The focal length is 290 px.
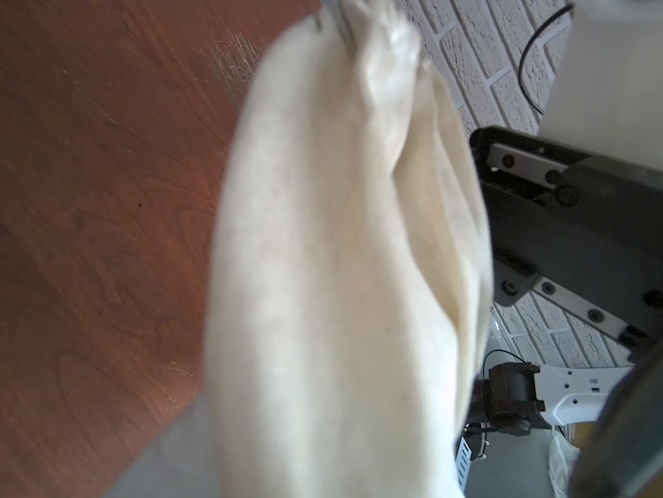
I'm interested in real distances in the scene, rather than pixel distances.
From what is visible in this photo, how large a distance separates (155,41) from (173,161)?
137 millimetres

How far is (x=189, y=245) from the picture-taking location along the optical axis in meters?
0.298

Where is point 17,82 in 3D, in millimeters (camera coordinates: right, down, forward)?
(-247, -124, 257)

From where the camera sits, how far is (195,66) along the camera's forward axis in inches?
14.41

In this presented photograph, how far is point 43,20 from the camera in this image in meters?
0.282

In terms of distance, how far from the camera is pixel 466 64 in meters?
0.535

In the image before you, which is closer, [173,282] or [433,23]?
[173,282]

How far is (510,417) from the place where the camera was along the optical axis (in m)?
0.386

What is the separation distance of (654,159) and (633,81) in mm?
25

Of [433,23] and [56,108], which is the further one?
[433,23]

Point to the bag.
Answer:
(328, 279)

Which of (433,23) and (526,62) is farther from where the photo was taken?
(433,23)

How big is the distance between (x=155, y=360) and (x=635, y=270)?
1.011 feet

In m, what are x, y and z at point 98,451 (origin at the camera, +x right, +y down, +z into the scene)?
(-0.163, 0.133, 0.216)

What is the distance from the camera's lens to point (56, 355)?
0.220m

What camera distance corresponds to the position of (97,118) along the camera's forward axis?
0.283m

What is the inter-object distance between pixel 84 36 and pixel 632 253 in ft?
1.430

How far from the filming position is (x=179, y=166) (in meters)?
0.316
